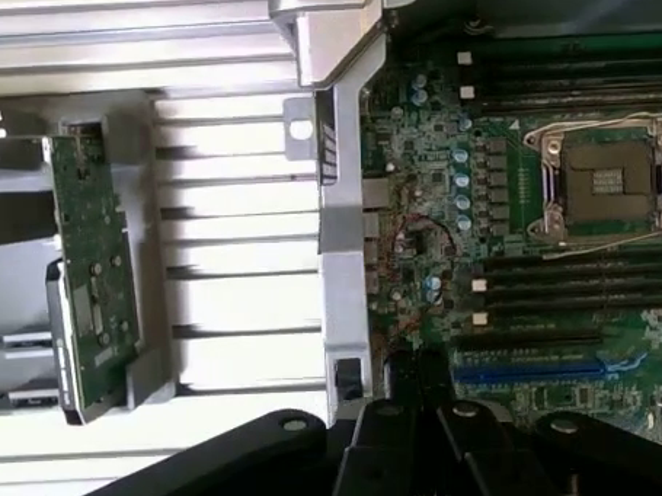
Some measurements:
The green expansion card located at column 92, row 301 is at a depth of 31.5 centimeters.
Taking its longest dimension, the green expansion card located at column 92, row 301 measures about 15.9 centimeters.
